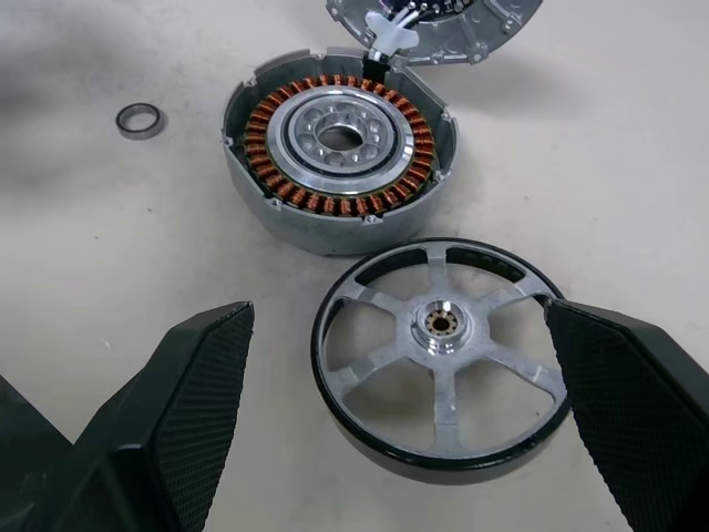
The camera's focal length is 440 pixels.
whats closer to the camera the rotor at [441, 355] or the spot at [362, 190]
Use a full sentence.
When the rotor at [441, 355] and the spot at [362, 190] are compared by distance to the camera, the closer is the rotor at [441, 355].
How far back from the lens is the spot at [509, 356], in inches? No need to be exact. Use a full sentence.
The z-distance from the camera to the spot at [509, 356] is 5 inches.
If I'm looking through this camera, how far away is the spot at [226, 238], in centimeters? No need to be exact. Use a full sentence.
The depth of the spot at [226, 238] is 17 centimeters.
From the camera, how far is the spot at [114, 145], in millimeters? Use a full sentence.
Relative to the camera, the spot at [114, 145] sits at a depth of 189 millimeters.
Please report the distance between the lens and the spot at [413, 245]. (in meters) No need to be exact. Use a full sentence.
From the lens, the spot at [413, 245] is about 0.17 meters away.
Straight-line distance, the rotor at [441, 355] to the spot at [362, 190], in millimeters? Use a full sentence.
The distance from the rotor at [441, 355] to the spot at [362, 190] is 68 millimeters.
